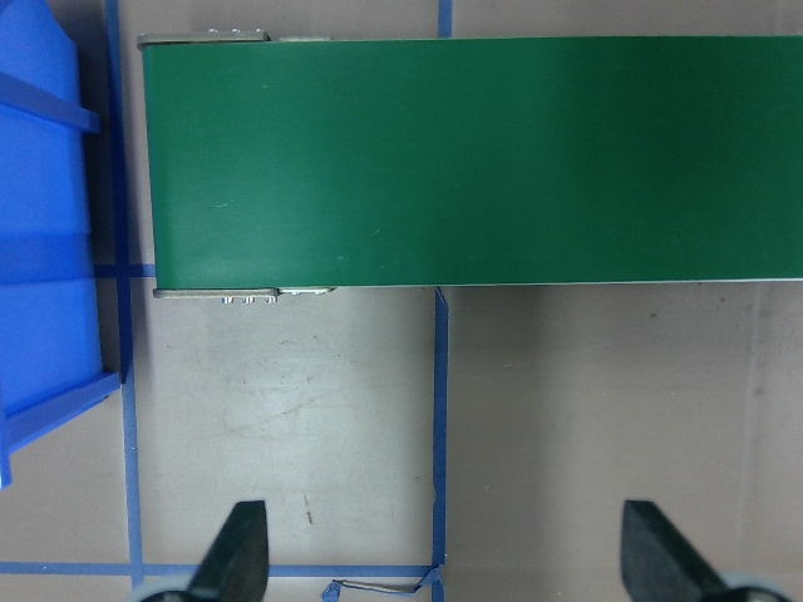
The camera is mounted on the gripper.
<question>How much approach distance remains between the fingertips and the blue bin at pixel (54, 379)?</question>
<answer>Looking down the gripper's axis, the fingertips are behind the blue bin at pixel (54, 379) by 215 mm.</answer>
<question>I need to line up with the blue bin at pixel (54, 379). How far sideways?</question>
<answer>Laterally, the blue bin at pixel (54, 379) lies away from the gripper tips by 242 mm to the left.</answer>
